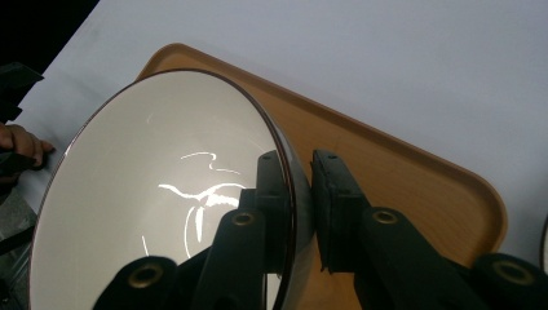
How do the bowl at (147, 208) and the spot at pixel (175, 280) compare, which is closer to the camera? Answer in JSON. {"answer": "spot at pixel (175, 280)"}
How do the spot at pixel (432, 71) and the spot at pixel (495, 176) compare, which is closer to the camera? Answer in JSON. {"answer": "spot at pixel (495, 176)"}
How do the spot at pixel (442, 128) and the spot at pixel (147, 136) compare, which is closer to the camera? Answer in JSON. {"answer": "spot at pixel (147, 136)"}
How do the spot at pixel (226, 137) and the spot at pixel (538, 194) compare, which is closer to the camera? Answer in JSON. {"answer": "spot at pixel (226, 137)"}
